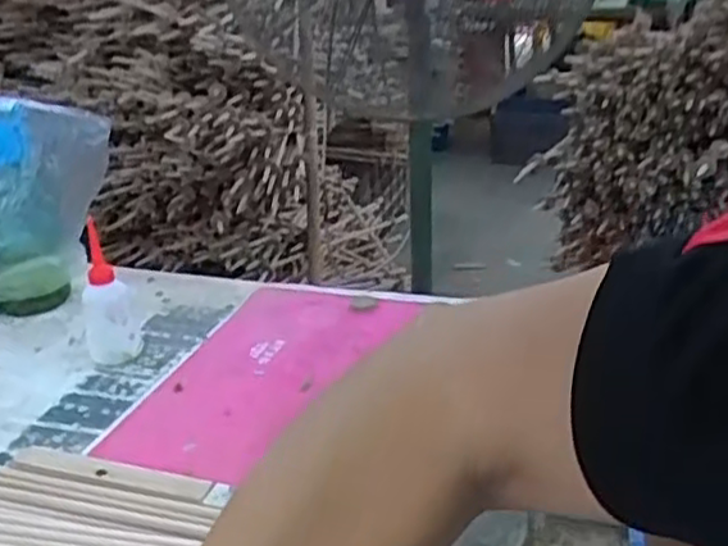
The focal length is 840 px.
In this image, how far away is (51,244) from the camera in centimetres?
110.2

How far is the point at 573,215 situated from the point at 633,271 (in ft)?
4.78

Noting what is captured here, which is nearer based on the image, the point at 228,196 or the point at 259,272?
the point at 228,196

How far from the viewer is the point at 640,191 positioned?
157.3 cm

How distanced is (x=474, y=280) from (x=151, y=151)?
137.4cm

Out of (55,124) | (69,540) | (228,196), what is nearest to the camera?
(69,540)

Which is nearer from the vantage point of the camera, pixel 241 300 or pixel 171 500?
pixel 171 500

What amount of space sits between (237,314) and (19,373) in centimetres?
26.4

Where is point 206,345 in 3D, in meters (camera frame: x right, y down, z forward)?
(-0.192, 0.088, 1.024)

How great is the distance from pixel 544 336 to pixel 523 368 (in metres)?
0.01

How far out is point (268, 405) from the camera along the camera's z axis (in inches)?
35.50

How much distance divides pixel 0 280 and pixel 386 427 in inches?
37.06

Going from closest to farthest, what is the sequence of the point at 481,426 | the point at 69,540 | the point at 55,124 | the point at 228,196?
the point at 481,426
the point at 69,540
the point at 55,124
the point at 228,196

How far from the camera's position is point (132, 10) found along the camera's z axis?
1649 mm

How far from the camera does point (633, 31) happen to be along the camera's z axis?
4.985 feet

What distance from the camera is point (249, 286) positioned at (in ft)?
3.81

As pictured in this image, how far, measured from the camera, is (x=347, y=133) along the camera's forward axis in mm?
2316

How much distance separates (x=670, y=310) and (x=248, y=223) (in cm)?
142.7

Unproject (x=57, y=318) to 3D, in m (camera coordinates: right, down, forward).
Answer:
(-0.405, 0.060, 1.112)

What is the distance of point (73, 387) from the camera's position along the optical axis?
950mm

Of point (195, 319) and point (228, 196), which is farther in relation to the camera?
point (228, 196)

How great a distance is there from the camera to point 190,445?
82.2cm

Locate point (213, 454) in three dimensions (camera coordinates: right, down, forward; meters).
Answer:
(-0.144, 0.174, 0.805)
